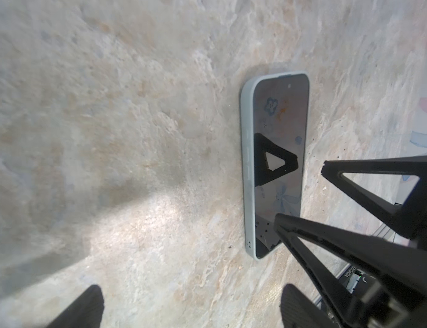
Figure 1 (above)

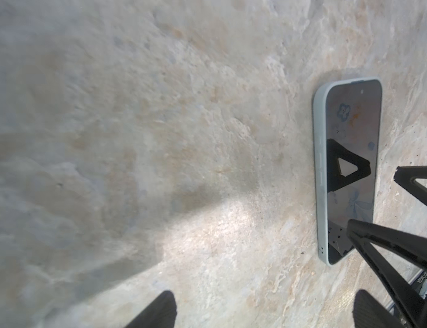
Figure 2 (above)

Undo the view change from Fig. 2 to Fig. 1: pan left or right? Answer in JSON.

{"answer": "left"}

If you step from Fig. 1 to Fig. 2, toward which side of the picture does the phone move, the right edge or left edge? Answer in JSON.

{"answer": "right edge"}

